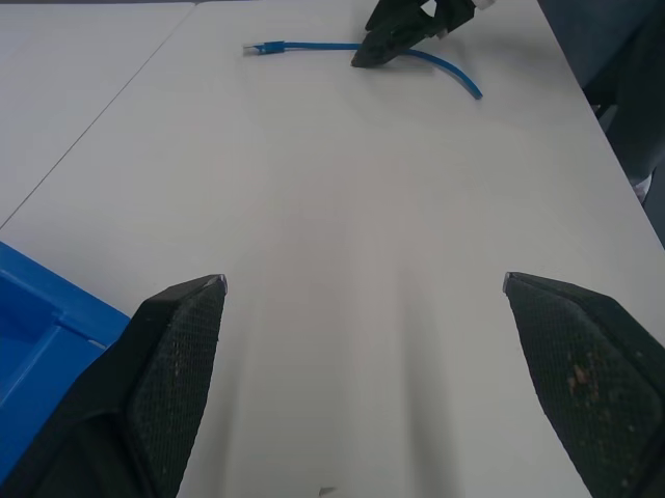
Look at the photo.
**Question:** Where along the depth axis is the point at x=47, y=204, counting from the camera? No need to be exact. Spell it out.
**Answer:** Two hundred seventy-seven millimetres.

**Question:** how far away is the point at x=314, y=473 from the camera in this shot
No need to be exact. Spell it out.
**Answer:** One hundred sixty-six millimetres.

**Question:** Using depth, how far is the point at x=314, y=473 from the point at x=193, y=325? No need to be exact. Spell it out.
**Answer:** One hundred seventeen millimetres.

